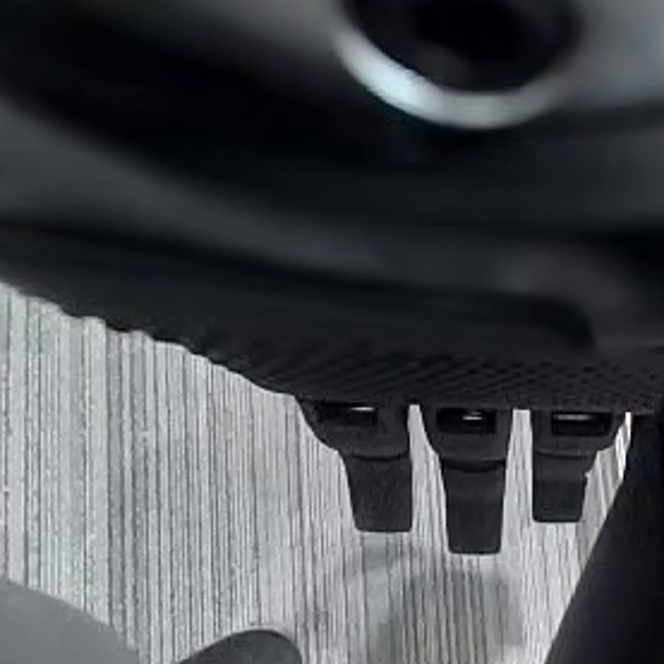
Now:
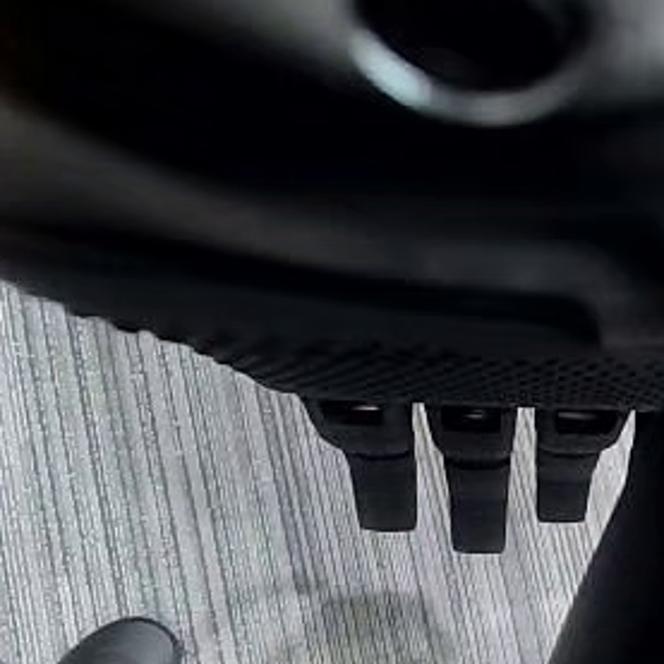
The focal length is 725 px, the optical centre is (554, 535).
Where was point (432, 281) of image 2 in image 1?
on the gripper
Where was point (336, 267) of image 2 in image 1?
on the gripper
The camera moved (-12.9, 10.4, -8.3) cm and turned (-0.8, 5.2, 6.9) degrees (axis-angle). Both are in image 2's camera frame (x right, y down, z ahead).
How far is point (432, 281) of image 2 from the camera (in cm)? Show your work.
In image 1: it moves with the camera, so can't triangulate
Depth ≈ 5.7 cm
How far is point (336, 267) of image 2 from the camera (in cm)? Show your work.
In image 1: it moves with the camera, so can't triangulate
Depth ≈ 5.5 cm
